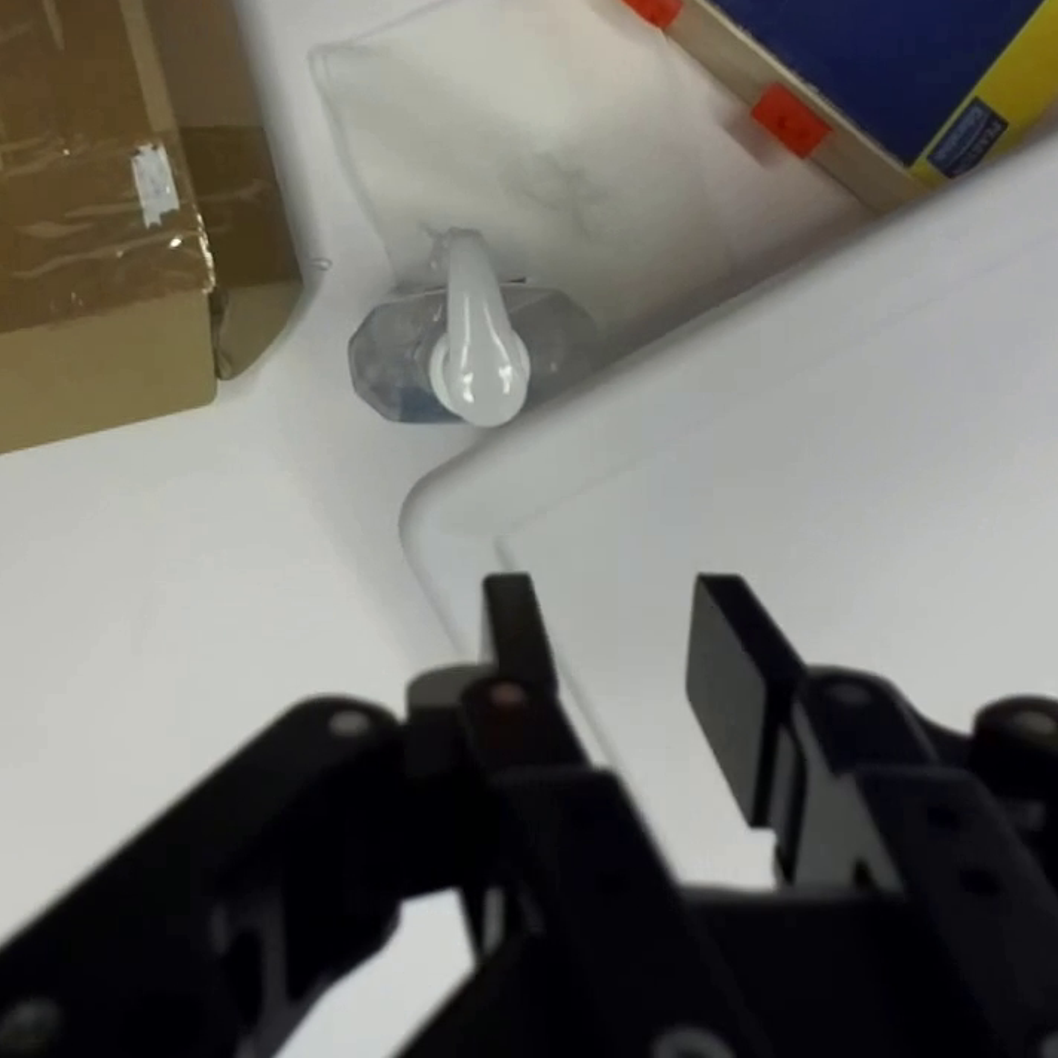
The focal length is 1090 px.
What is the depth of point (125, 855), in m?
0.099
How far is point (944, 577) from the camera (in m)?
0.316
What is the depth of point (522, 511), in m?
0.310
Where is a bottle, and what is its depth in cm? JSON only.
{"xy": [480, 352], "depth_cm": 25.0}
